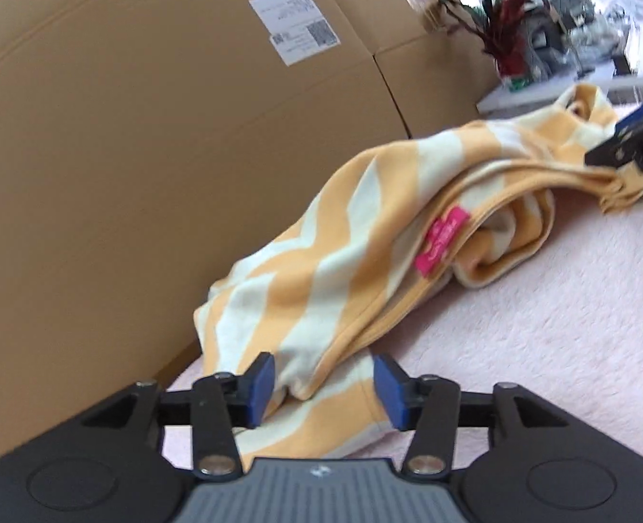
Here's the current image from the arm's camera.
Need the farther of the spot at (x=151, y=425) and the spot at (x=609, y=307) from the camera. spot at (x=609, y=307)
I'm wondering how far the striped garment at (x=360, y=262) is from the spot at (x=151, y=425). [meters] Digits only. 0.123
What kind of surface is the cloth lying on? It is lying on a pale pink, soft-looking fabric surface.
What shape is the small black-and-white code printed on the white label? Square
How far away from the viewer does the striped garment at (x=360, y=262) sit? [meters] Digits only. 0.173
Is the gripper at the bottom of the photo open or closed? The gripper is open, with a gap between its two blue-tipped fingers.
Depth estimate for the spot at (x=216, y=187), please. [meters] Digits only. 0.316
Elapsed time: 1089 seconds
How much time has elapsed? 1089 seconds
